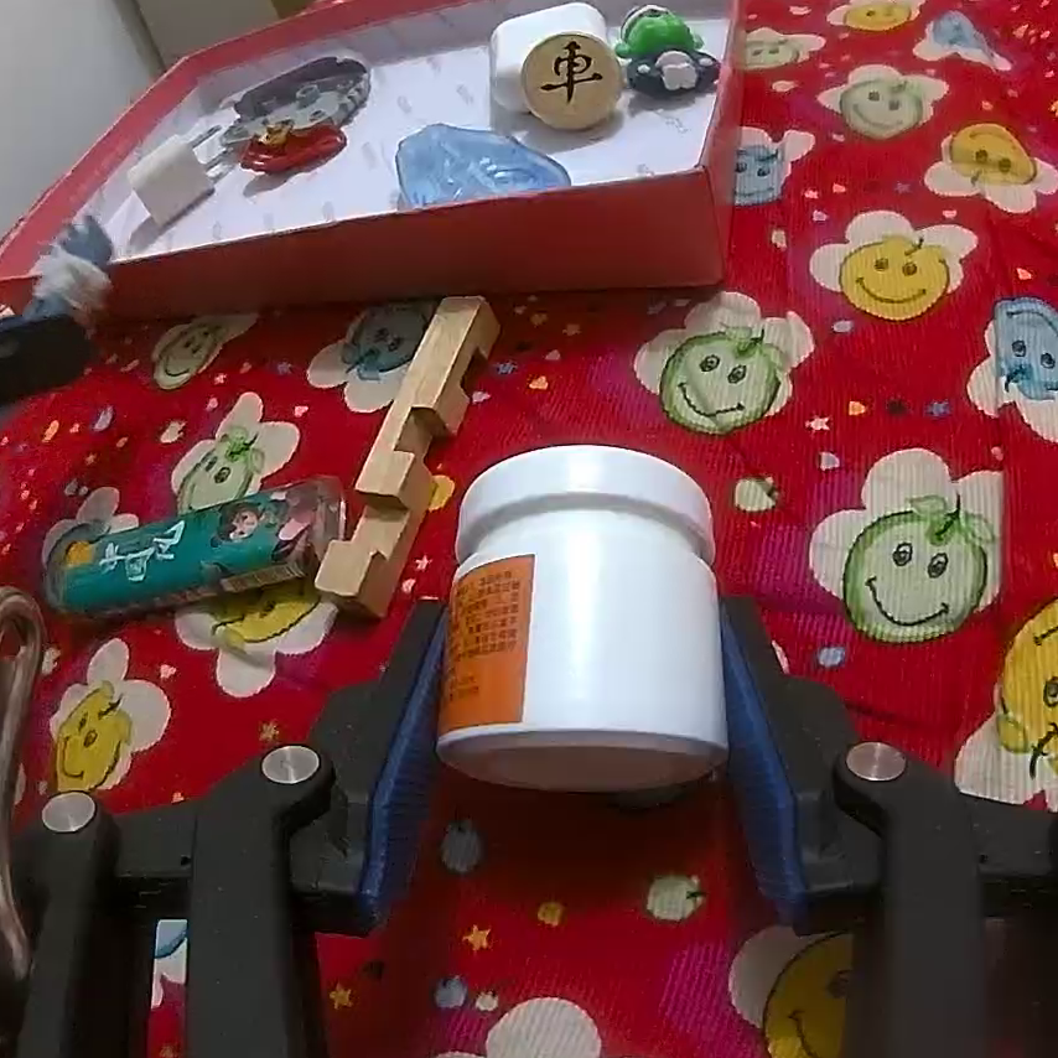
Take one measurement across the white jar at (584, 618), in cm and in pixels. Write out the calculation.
Real size ≈ 3.6 cm
Edge pixels: (450, 614), (719, 623)
Size in the image = √((719 - 450)² + (623 - 614)²) = 269 px
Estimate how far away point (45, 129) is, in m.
1.120
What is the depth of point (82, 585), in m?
0.149
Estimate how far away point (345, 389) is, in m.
0.182
